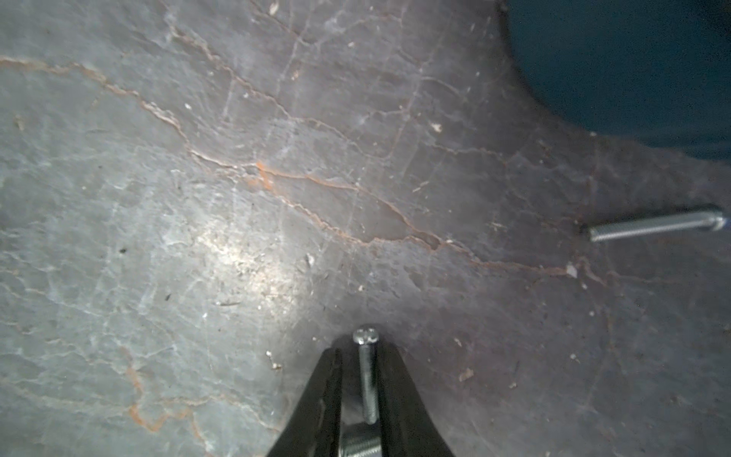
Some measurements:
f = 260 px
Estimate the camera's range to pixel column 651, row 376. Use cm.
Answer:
About 9.9 cm.
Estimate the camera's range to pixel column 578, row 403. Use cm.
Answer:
About 10.0 cm.
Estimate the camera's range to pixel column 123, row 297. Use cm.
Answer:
About 9.8 cm.
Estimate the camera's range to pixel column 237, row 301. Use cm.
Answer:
About 9.8 cm.
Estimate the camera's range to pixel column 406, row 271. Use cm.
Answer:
About 9.7 cm.
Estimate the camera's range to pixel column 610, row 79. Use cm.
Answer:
About 6.1 cm.
